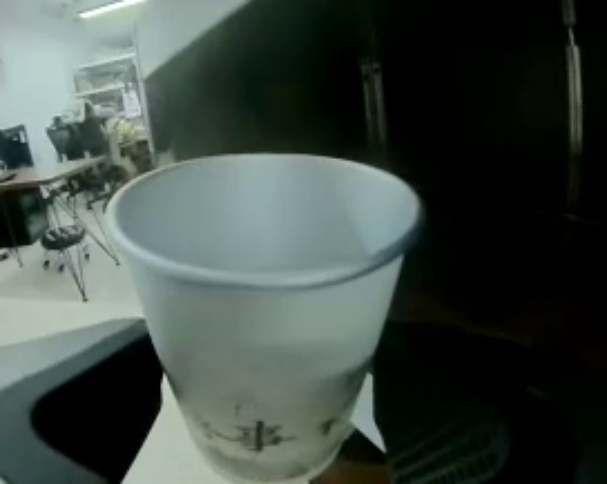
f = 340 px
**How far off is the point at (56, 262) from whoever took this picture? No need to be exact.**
I'd estimate 2.0 metres.

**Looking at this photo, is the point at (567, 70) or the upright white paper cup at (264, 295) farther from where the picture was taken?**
The point at (567, 70) sits farther back.

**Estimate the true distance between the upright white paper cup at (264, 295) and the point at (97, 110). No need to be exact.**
I'd say 3.7 metres.

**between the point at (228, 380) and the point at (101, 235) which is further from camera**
the point at (101, 235)

